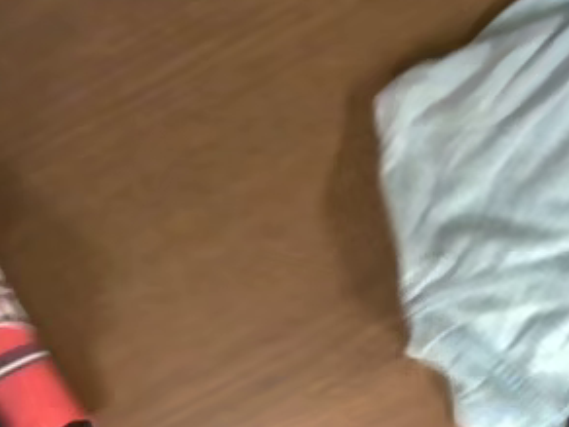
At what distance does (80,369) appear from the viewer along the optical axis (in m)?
0.36

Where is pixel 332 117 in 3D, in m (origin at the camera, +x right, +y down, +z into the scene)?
(0.025, -0.048, 0.322)

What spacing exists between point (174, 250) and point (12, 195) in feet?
0.33

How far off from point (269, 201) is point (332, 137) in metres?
0.05

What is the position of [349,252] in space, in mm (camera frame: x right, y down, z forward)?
(34, 20, 322)

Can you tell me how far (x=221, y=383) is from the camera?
342 mm

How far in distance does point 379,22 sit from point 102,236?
0.19m

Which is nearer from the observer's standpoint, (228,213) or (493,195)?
(493,195)

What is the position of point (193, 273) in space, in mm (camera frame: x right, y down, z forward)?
(-48, 33, 344)

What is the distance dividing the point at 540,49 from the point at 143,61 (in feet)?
0.67

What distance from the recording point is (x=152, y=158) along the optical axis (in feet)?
1.14

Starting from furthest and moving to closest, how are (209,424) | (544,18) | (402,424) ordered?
(209,424), (402,424), (544,18)

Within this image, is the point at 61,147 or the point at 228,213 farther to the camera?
the point at 61,147

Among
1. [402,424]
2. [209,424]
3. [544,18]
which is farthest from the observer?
[209,424]

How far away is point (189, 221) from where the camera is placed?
1.127ft

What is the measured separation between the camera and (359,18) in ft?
1.04

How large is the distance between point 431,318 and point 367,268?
41mm

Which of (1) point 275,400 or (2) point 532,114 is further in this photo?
(1) point 275,400

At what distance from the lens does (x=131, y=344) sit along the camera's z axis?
35.5 cm

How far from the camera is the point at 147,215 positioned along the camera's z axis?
350 mm

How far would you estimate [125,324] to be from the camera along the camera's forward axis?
13.99 inches

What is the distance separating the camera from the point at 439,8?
1.004 ft

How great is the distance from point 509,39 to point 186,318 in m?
0.22
